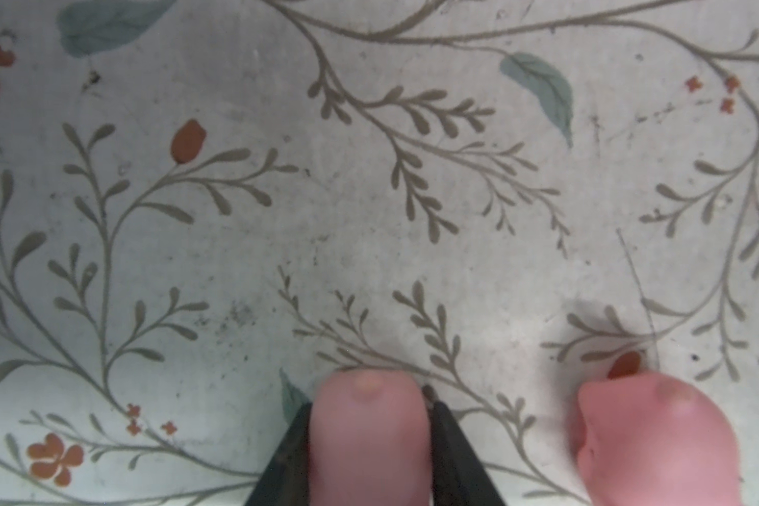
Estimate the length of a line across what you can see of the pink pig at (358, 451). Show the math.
Physical span ≈ 2.8 cm
Edges: (309, 451), (430, 451)
Apparent span = 430 − 309 = 121 px
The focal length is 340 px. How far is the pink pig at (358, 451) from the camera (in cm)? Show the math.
Depth = focal length × physical span ÷ apparent span = 340 × 2.8 ÷ 121 = 7.9 cm
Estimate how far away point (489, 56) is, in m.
0.087
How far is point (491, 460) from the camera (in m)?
0.101
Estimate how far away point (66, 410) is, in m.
0.099
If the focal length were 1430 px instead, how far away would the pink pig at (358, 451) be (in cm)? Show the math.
Depth = focal length × physical span ÷ apparent span = 1430 × 2.8 ÷ 121 = 33.1 cm
